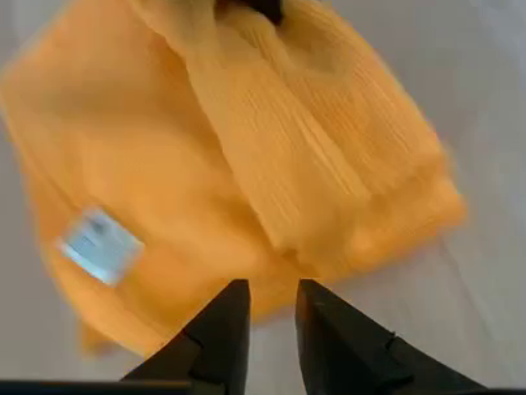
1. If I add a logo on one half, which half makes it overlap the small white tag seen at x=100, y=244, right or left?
Left.
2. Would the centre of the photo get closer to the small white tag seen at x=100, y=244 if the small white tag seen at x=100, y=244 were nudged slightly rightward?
Yes.
